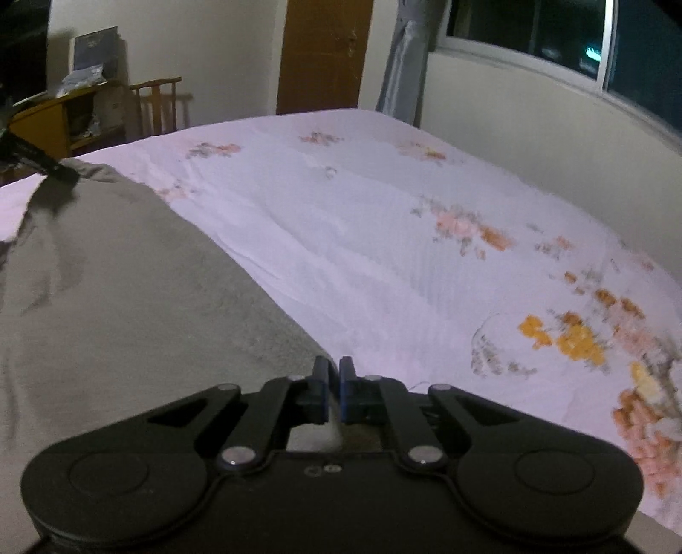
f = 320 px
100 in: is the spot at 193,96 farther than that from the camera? no
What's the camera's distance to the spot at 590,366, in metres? 0.226 m
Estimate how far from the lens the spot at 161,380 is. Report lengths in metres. 0.156 m
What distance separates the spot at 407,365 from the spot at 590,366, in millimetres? 196 mm
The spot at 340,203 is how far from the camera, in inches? 16.2 in
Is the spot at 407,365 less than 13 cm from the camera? no
